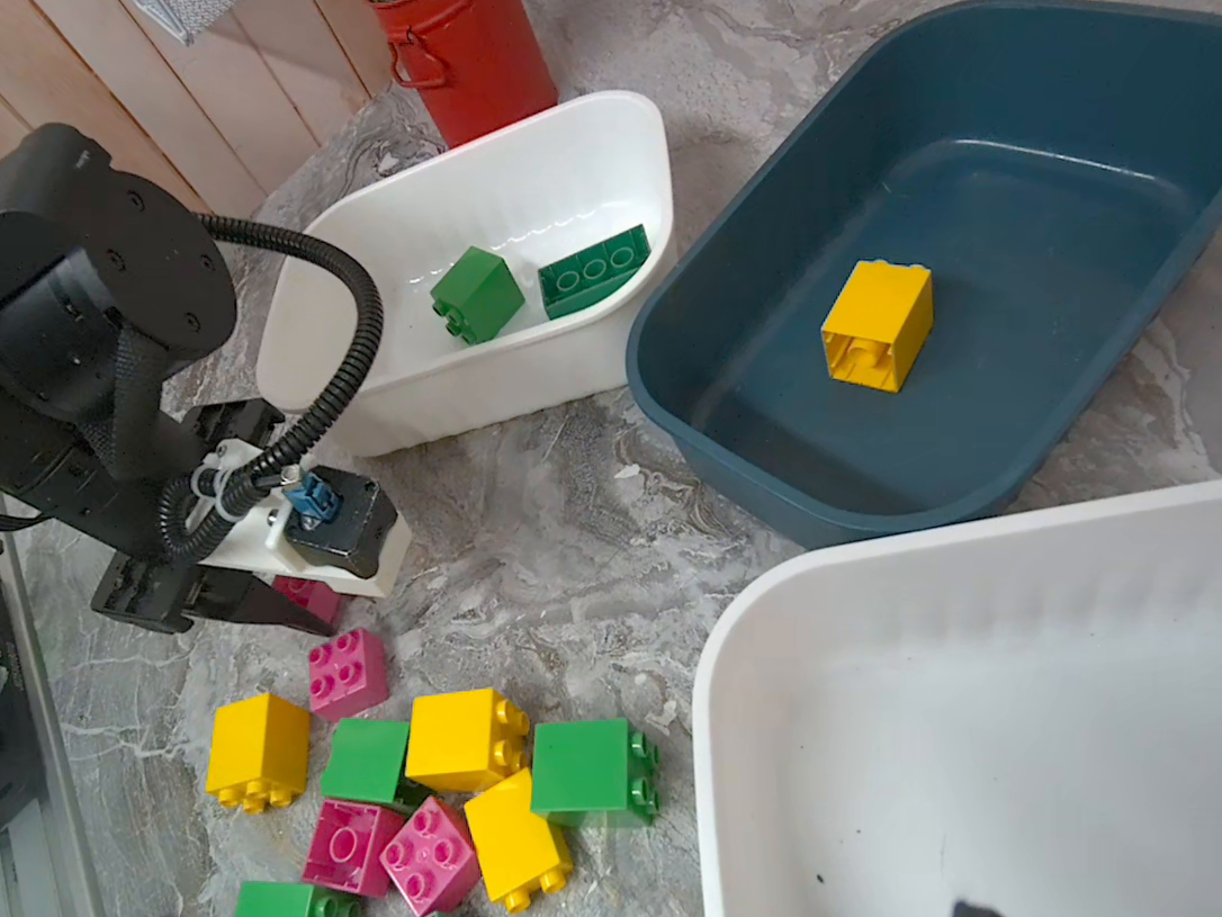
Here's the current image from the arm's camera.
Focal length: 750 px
> Which side edge of the frame is the yellow brick near [878, 323] closest to: left or right?
right
> If only the left half of the picture were kept, would the yellow brick near [878, 323] be cropped out?
yes
